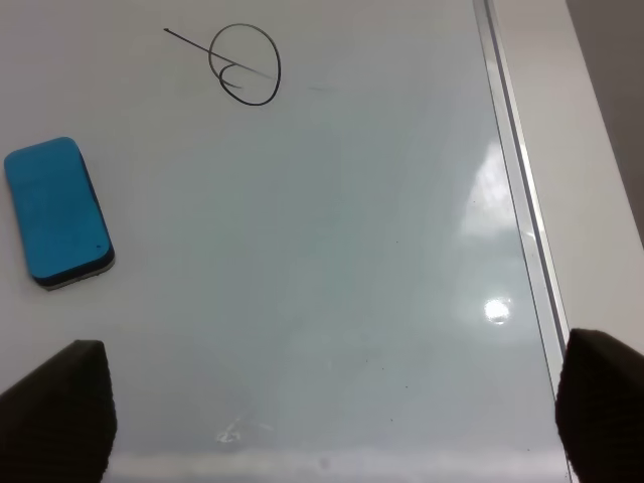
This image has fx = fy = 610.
Estimate the true distance between the spot at (342, 58) and the notes located at (243, 65). (Unit: mm) Leave out the unit. 86
quick q: the notes located at (243, 65) farther from cam than the eraser located at (56, 211)? yes
Less than 300 mm from the camera: is that where the spot at (219, 302) is? no
